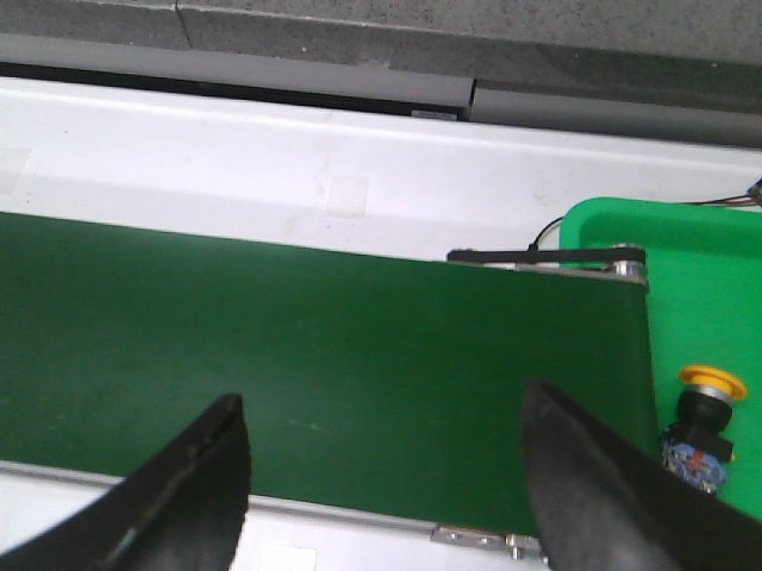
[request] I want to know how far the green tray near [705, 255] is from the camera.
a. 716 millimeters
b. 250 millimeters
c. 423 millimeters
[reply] c
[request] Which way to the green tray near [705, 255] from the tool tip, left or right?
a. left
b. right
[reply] b
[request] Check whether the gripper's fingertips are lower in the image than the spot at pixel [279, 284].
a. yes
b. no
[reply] a
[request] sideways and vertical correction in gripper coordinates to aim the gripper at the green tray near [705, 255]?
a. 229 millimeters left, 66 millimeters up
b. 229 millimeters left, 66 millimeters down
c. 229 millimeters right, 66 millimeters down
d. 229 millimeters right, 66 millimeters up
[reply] c
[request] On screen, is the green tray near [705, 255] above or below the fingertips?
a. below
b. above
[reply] b
